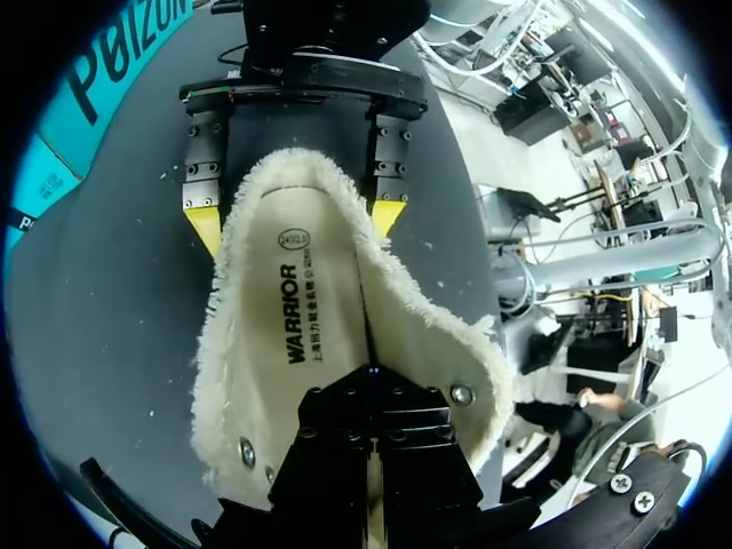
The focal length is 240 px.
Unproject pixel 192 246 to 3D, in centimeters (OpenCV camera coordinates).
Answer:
(-11.3, -2.2, 11.9)

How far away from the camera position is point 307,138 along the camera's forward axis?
0.157m

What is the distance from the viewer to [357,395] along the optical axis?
0.268 ft

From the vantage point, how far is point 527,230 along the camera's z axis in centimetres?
89.9

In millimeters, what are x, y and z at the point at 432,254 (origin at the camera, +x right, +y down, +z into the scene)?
(47, -21, 186)

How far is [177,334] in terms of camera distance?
0.109 m

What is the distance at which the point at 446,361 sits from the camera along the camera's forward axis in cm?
8.0

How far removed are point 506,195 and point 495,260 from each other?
0.262 meters

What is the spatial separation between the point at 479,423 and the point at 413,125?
0.805 feet

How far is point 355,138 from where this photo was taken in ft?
0.569

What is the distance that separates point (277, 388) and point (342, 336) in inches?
1.72

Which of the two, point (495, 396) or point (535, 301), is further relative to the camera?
point (535, 301)

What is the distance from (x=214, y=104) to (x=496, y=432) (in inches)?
7.28

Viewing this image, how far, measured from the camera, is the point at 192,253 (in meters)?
0.119

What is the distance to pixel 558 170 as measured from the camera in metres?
1.958

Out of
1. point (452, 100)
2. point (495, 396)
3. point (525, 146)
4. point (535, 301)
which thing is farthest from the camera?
point (525, 146)

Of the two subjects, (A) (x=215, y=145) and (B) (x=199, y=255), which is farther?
(B) (x=199, y=255)

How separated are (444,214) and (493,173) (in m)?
1.572

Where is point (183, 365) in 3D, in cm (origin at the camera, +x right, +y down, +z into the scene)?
(-11.7, 5.2, 10.8)

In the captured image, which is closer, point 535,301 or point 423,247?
point 423,247

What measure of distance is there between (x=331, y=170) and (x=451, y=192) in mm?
135

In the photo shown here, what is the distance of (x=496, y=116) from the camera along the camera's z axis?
1.468 metres

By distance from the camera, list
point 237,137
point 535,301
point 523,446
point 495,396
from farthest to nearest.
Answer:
point 523,446 → point 535,301 → point 237,137 → point 495,396
